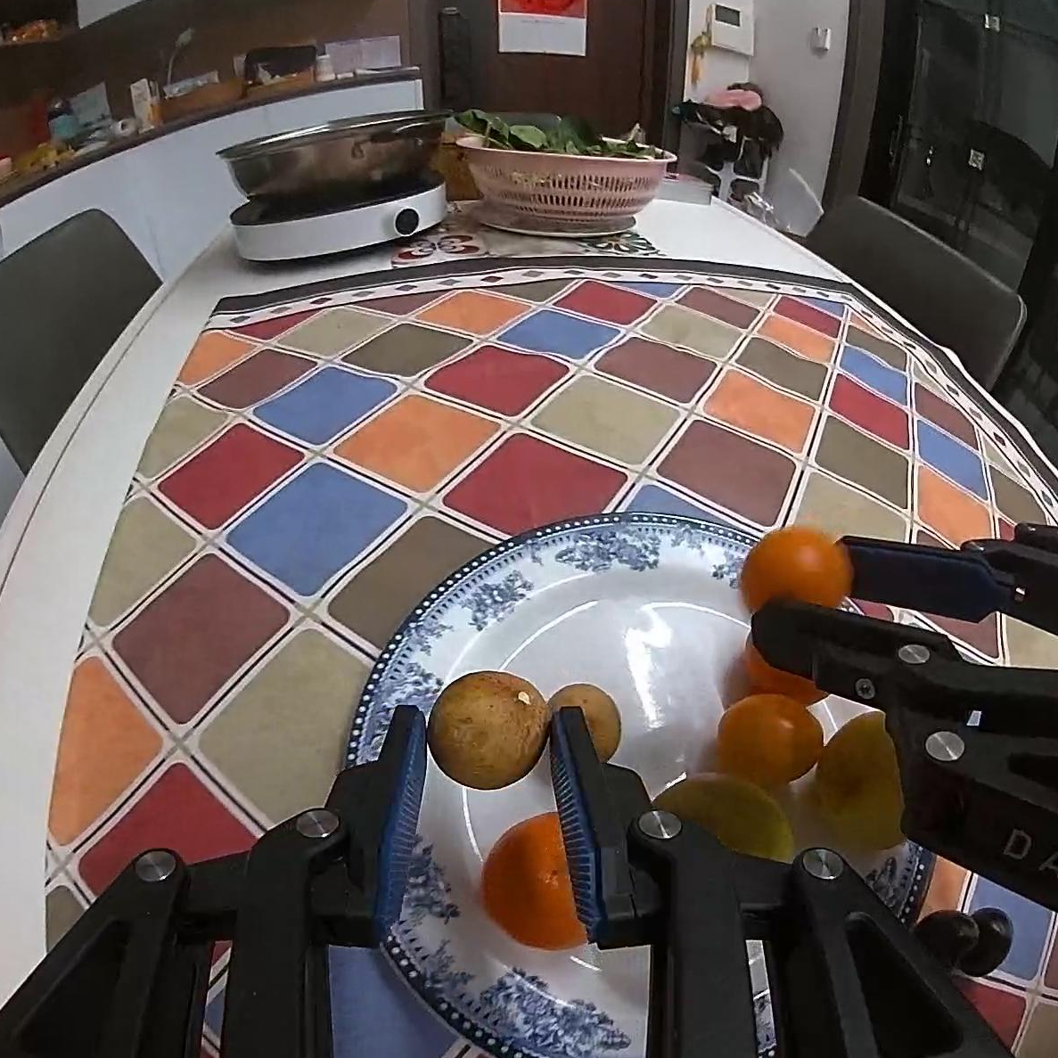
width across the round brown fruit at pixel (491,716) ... 1.0 inches
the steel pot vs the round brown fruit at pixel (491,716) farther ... the steel pot
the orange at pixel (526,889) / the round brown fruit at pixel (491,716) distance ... 2.1 inches
